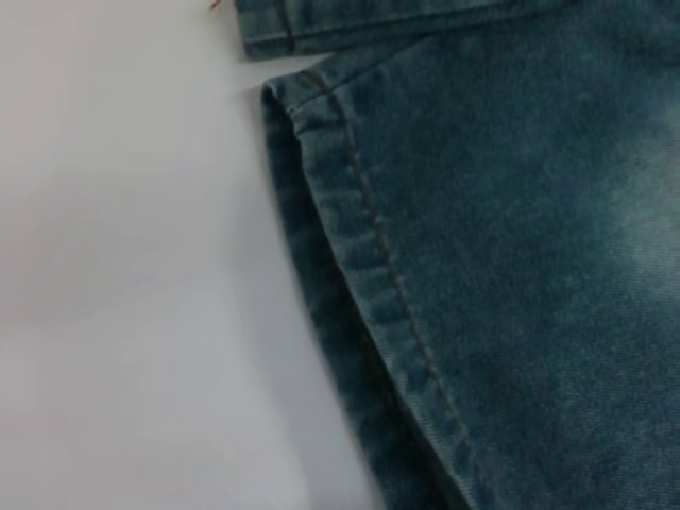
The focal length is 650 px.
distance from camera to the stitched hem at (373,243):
21.2 centimetres.
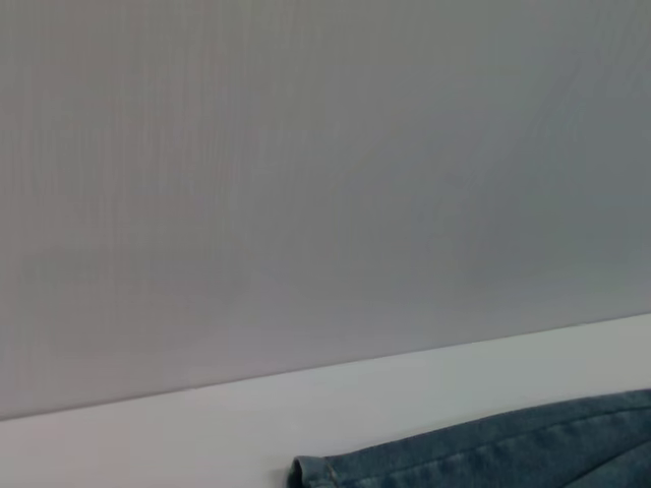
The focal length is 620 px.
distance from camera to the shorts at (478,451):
31.2 centimetres.
